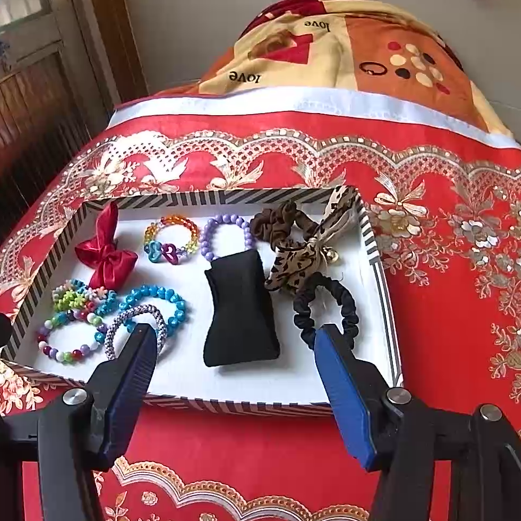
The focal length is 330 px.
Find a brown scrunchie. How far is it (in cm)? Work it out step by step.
Pixel: (270, 226)
Edge pixels: (253, 234), (308, 216)
Size in pixels = √((308 - 253)² + (234 - 216)²) = 58 px
Real size ≈ 5.9 cm
Distance = focal length × real size / size in pixels = 330 × 5.9 / 58 = 33.6 cm
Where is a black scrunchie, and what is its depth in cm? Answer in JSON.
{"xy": [315, 282], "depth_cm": 27.5}
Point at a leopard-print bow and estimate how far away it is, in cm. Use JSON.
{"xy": [295, 262], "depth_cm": 27.4}
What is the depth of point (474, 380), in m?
0.205
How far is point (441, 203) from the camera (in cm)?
35.1
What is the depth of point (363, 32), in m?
0.524
